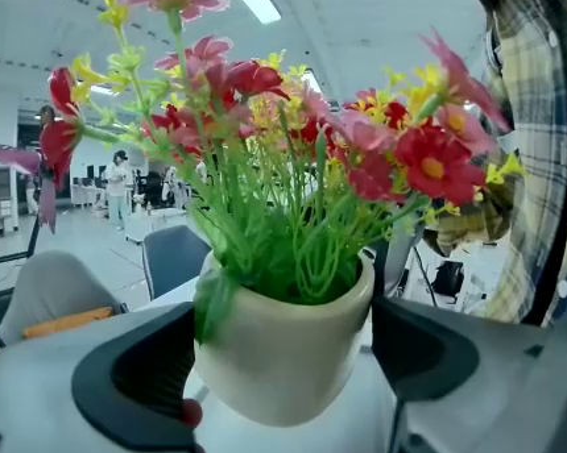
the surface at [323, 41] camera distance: 1.86 meters.
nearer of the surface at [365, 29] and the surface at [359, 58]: The surface at [365, 29].
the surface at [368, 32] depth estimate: 1.58 meters.
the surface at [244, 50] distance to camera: 2.05 meters.
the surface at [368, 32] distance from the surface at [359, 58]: 0.57 meters.
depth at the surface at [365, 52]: 1.97 meters.
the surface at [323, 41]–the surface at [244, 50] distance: 1.05 meters.
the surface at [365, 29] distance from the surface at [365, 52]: 0.46 meters.
